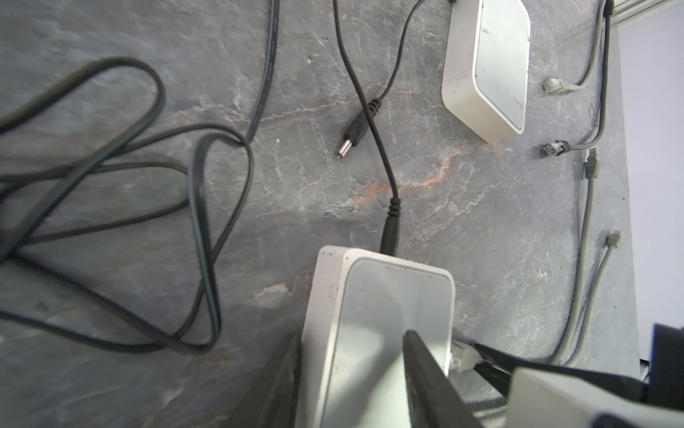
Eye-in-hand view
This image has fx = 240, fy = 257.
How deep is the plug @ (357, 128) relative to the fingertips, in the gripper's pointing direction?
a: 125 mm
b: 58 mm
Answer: b
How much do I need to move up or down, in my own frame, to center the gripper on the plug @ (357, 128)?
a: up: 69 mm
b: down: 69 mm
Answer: a
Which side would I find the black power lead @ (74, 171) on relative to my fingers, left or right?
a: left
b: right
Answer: a
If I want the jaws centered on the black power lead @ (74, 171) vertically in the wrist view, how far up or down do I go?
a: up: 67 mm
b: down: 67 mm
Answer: a
